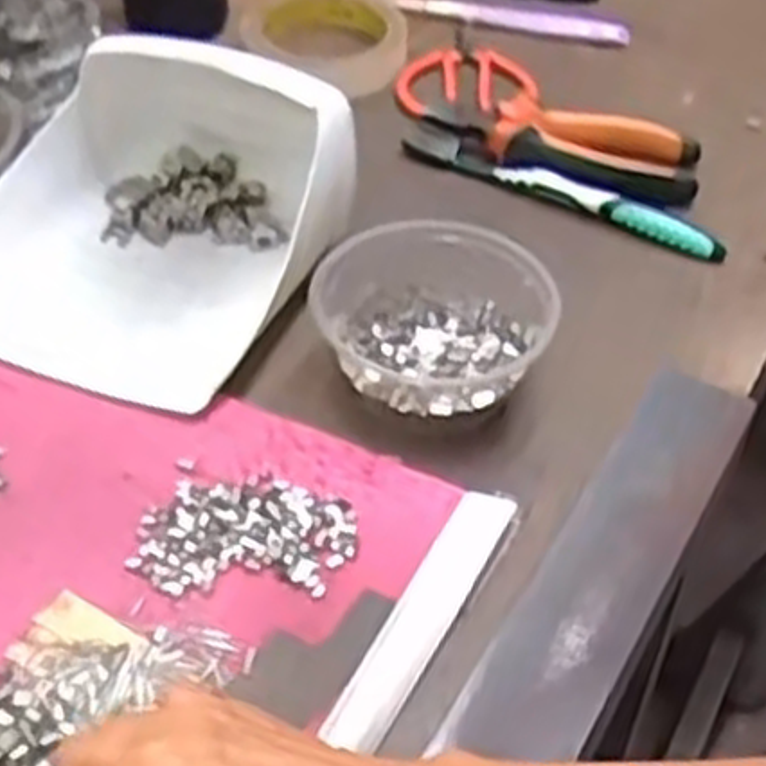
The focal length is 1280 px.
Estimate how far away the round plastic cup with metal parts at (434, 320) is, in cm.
57.9
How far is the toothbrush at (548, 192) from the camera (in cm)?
68.7
